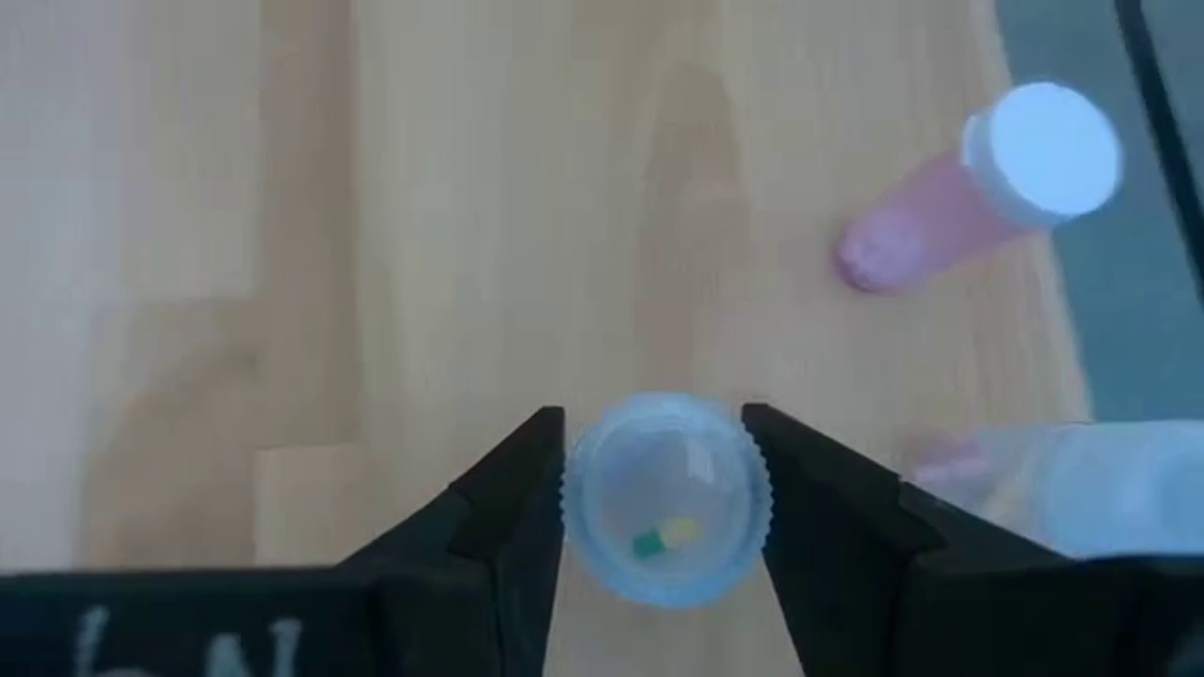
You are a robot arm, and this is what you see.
In the photo, is the pink bottle right or left of the ribbed cap @ <587, 493>? Right
The gripper's maximum opening is 2 inches. Is the ribbed cap @ <587, 493> narrow enough to go between the fingers? True or false? True
The pink bottle is the goal: which vertical direction on screen gets the ribbed cap @ <587, 493> there? Up
